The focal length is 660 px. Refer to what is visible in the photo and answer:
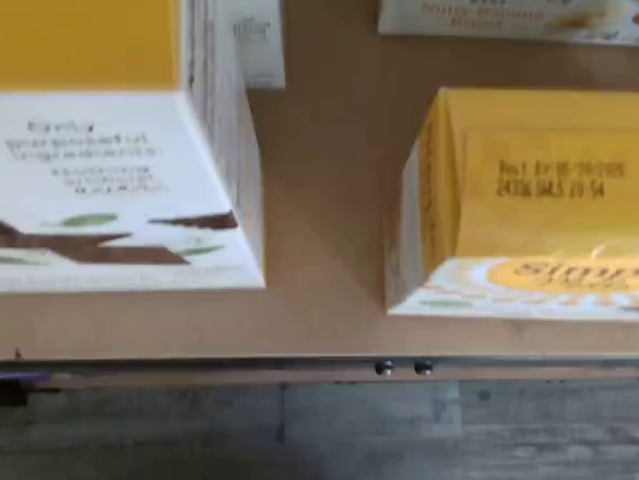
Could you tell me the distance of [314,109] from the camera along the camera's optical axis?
1.017ft

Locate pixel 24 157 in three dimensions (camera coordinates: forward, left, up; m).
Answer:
(0.122, 0.054, 0.015)

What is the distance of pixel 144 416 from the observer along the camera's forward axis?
0.983 meters

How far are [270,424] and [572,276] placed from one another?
0.853 m

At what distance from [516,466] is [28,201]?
95.8 cm

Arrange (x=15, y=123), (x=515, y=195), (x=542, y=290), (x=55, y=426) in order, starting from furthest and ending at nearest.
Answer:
(x=55, y=426) > (x=542, y=290) > (x=515, y=195) > (x=15, y=123)

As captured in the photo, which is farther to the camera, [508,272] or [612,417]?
[612,417]

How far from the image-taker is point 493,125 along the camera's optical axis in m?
0.165

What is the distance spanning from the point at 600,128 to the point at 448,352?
0.146 m

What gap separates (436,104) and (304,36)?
16.0 centimetres

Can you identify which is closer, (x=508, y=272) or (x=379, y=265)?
(x=508, y=272)

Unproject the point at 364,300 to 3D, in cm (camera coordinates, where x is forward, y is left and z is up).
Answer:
(29.2, -2.0, -2.7)

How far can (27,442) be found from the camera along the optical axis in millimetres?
974

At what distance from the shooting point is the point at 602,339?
28.9 centimetres

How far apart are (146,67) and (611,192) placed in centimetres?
11.5

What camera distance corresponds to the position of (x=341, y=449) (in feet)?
3.187

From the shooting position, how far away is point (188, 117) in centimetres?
11.0

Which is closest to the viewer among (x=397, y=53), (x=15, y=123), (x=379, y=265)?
(x=15, y=123)

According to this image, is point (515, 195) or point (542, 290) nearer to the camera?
point (515, 195)

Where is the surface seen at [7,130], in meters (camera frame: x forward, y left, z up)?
(0.110, 0.051, 0.018)

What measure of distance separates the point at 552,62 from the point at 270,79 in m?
0.136

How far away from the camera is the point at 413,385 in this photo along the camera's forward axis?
0.992m

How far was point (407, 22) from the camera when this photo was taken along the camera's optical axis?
309 mm
